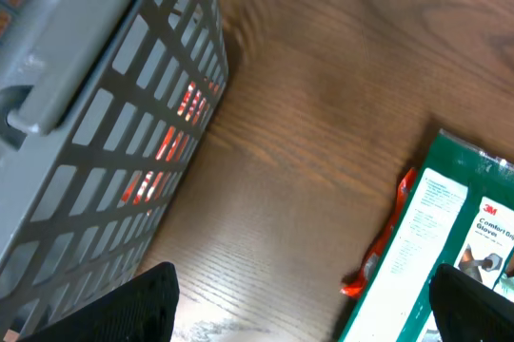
On the wrist cam picture, the grey lattice basket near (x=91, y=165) is away from where the fingers aim, vertically, by 9 mm up.
In this image, the grey lattice basket sits on the gripper's left.
In the pointing direction, the distance still to close between the jaws and the grey lattice basket is 64 mm.
